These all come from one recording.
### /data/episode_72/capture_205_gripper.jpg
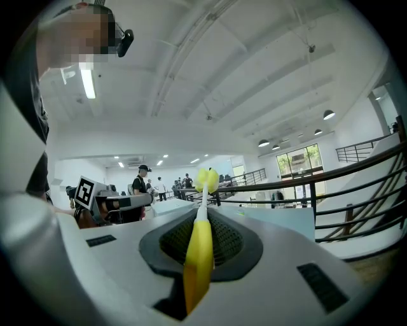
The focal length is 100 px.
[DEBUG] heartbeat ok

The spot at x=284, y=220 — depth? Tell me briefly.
Estimated at 0.58 meters.

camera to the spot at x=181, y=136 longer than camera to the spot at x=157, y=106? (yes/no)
yes

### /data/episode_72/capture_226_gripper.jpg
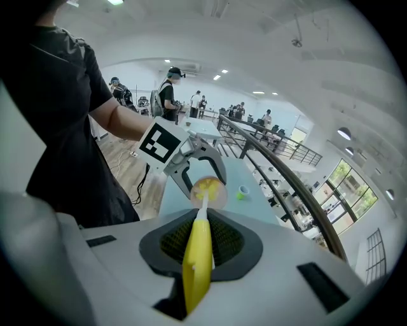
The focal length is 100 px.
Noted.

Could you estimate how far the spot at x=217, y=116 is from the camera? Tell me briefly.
Maybe 6.29 meters.

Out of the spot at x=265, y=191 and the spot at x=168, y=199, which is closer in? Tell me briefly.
The spot at x=168, y=199 is closest.

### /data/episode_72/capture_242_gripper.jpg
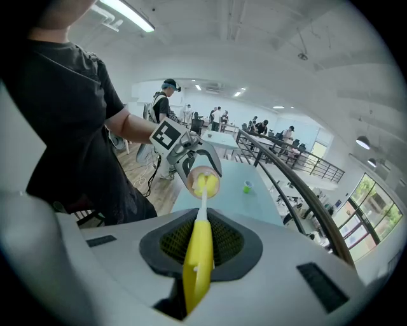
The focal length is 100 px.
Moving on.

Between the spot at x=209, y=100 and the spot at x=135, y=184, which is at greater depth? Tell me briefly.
The spot at x=209, y=100 sits farther back.

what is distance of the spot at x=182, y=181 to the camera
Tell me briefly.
Around 1.93 meters.

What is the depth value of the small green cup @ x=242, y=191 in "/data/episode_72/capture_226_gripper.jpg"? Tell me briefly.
It's roughly 0.65 meters from the lens.

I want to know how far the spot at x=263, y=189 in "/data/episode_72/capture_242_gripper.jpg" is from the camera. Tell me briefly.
Approximately 0.85 meters.

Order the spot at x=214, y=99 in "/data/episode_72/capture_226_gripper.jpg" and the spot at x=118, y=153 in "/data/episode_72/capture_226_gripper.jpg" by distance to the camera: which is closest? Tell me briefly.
The closer one is the spot at x=118, y=153 in "/data/episode_72/capture_226_gripper.jpg".

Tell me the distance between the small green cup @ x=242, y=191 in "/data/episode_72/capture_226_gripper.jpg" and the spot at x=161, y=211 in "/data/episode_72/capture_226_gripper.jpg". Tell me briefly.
Looks like 0.55 meters.

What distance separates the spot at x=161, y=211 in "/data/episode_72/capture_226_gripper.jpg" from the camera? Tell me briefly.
0.49 meters from the camera.

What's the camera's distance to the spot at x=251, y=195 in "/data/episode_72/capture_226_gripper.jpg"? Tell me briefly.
Roughly 0.71 meters from the viewpoint.

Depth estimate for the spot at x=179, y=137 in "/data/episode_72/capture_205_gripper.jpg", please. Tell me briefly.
Around 3.41 meters.

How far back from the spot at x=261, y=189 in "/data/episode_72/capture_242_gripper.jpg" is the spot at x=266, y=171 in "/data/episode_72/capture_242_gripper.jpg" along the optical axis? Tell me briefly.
The spot at x=266, y=171 in "/data/episode_72/capture_242_gripper.jpg" is 0.28 meters farther back.

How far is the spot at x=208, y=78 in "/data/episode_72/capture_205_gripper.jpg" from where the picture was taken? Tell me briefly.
Roughly 2.14 meters.

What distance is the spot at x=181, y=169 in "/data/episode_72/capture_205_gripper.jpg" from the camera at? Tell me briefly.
7.11 meters, roughly.

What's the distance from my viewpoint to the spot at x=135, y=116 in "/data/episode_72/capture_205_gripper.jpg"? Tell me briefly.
About 2.55 meters from the camera.

